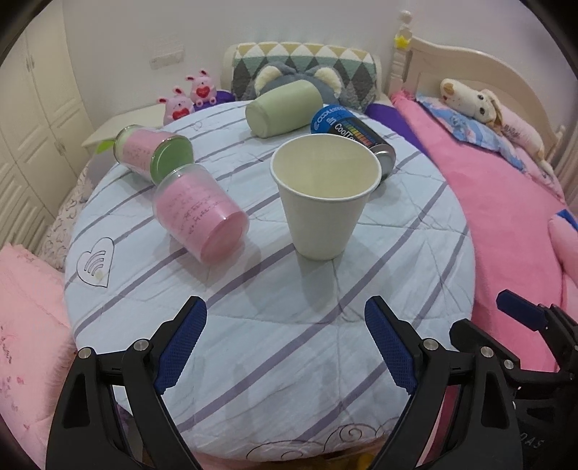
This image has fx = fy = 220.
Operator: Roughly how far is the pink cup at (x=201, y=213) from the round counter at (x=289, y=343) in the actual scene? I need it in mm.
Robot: About 115 millimetres, straight-line.
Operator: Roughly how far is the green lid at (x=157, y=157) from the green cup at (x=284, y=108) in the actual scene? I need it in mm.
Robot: About 182 millimetres, straight-line.
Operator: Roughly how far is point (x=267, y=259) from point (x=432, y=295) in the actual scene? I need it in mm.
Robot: About 156 millimetres, straight-line.
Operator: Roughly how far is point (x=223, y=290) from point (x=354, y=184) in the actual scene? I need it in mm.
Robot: About 133 millimetres, straight-line.
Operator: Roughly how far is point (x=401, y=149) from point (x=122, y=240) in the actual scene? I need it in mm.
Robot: About 406 millimetres, straight-line.
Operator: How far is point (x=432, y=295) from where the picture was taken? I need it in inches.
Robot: The depth is 6.5 inches.
